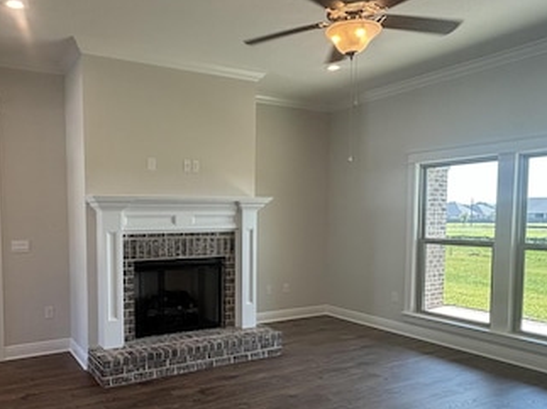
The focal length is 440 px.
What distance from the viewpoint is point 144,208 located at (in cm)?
402

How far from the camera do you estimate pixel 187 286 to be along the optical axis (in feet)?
15.4

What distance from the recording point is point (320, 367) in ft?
13.8

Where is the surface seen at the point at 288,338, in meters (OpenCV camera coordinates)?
(0.13, 1.59, 5.15)

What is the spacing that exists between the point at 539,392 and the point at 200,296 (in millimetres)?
3072

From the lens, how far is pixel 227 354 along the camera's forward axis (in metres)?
4.14

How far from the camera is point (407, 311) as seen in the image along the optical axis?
18.5 ft

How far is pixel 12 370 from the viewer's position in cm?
355

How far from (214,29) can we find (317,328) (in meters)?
3.72

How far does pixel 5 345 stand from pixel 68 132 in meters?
2.25

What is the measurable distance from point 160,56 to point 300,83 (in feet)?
6.25

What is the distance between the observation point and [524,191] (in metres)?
4.90

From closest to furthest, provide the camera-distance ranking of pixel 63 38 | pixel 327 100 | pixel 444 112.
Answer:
1. pixel 63 38
2. pixel 444 112
3. pixel 327 100

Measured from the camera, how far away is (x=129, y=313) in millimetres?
3943

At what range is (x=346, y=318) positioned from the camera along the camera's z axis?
20.7ft

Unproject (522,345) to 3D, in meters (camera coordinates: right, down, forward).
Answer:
(2.31, 1.40, 4.70)

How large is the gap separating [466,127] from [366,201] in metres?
1.45

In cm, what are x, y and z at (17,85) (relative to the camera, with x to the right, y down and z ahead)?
(-254, -118, 407)

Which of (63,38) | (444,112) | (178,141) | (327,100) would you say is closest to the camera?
(63,38)

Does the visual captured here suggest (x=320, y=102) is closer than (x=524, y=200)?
No

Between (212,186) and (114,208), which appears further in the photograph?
(212,186)

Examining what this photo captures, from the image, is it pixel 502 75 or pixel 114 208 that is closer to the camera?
pixel 114 208

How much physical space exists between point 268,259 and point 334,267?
1074 mm
